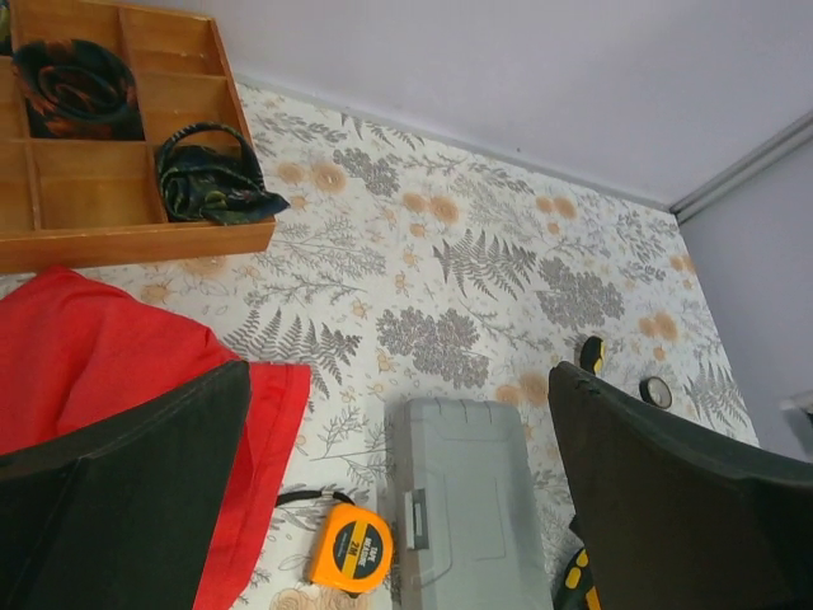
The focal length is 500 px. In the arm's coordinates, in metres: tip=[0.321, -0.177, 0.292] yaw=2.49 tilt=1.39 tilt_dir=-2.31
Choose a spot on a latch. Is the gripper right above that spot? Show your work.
Latch: at (414, 521)
Going straight down, the gripper lands at: (248, 491)
Offset right in the picture ≈ 0.125 m
Offset up in the picture ≈ -0.017 m
Picture right, in the arm's axes = (cos(yaw), sin(yaw)) = (cos(2.49), sin(2.49)) = (-0.795, 0.606)
Picture up, in the arm's axes = (-sin(yaw), cos(yaw)) = (-0.606, -0.795)
Move = offset right · picture right + offset up · picture up = 0.125 · (-0.795, 0.606) + (-0.017) · (-0.606, -0.795) = (-0.089, 0.089) m
Goal = tip + move = (0.321, -0.177) + (-0.089, 0.089) = (0.232, -0.088) m
Distance to move = √((-0.089)² + 0.089²) = 0.126 m
Lined up (within 0.02 m)? 0.126 ≥ 0.02, so no
